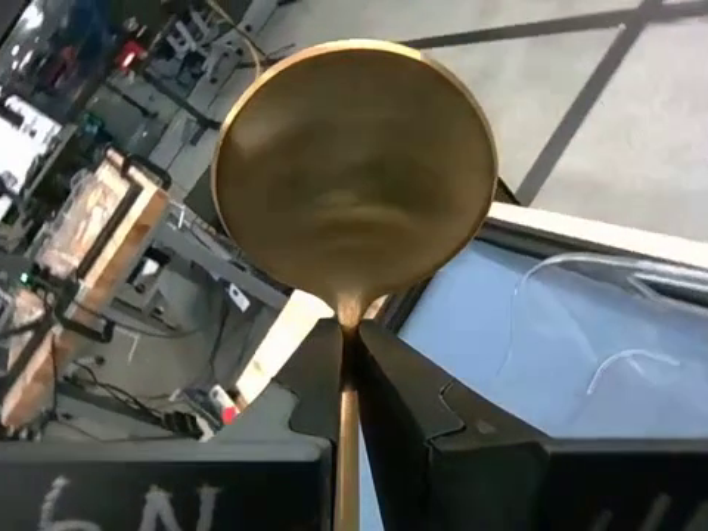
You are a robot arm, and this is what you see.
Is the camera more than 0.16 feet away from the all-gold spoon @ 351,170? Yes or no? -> Yes.
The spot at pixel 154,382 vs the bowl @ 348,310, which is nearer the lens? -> The bowl @ 348,310.
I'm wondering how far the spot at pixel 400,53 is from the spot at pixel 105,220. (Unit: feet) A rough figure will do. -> 5 feet.
